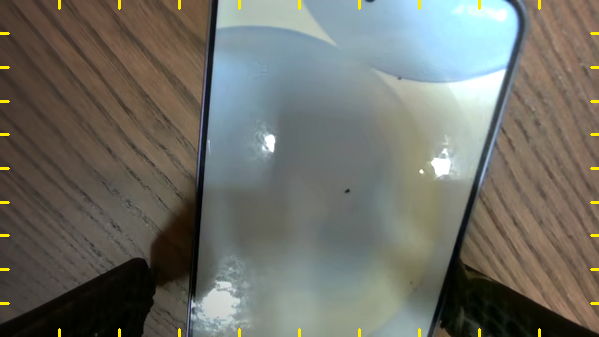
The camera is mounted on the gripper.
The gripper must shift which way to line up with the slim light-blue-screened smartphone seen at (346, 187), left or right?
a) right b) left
a)
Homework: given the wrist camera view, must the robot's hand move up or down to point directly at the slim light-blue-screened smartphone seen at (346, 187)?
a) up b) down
a)
